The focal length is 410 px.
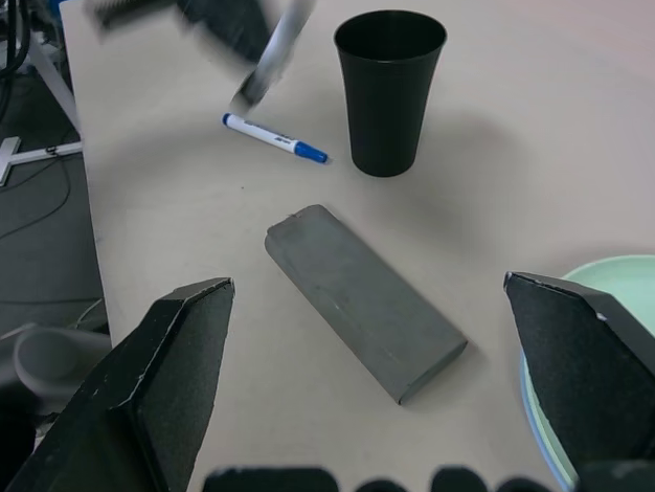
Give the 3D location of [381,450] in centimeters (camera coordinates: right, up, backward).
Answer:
(3.1, -11.8, -23.6)

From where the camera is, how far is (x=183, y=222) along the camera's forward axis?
35.9 centimetres

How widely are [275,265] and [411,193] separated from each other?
0.439 feet

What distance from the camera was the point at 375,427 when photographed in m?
0.24

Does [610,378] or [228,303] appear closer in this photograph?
[610,378]

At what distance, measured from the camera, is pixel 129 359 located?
0.07 meters

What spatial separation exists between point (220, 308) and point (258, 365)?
0.19 meters

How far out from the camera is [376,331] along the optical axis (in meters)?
0.26

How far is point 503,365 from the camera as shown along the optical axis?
261 mm

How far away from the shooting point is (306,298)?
30.3 cm

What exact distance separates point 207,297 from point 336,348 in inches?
7.93

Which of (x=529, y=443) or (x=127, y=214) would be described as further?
(x=127, y=214)

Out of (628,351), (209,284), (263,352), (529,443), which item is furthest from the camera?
(263,352)

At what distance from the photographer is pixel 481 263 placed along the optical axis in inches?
12.21

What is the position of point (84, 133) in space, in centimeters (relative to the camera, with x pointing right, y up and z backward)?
(-27.5, 12.7, -45.8)

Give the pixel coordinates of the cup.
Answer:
(389, 88)

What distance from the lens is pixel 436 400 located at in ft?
0.82

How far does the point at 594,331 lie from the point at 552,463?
0.579ft
